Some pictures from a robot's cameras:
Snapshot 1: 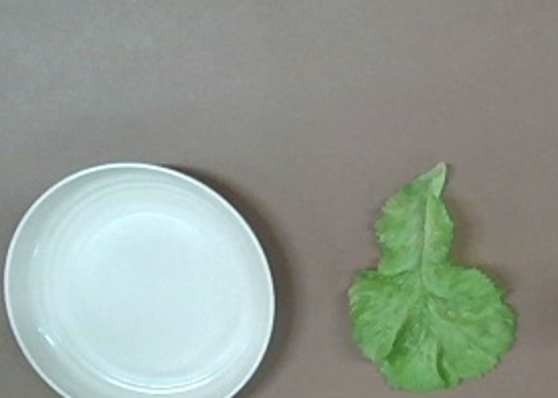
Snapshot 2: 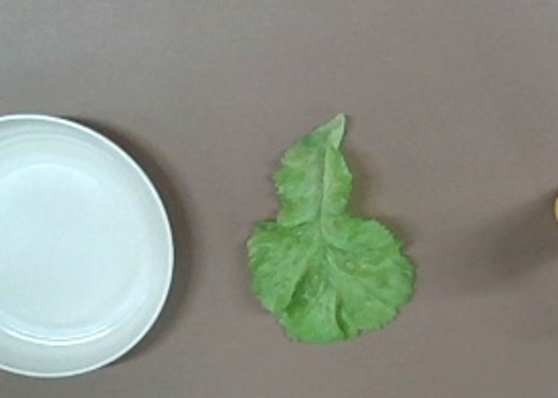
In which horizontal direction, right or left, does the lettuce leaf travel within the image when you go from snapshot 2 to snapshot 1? right
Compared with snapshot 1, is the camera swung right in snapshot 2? yes
